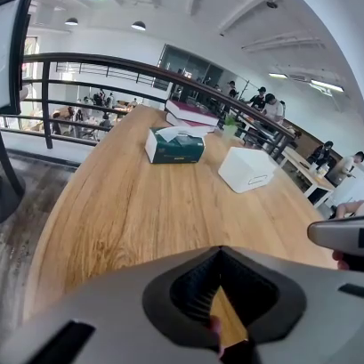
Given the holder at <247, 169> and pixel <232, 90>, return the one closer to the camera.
The holder at <247, 169> is nearer.

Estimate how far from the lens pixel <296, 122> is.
Close to 3.683 m.

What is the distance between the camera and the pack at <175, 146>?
Looks like 0.367 m.

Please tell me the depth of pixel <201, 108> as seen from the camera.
0.670 m.

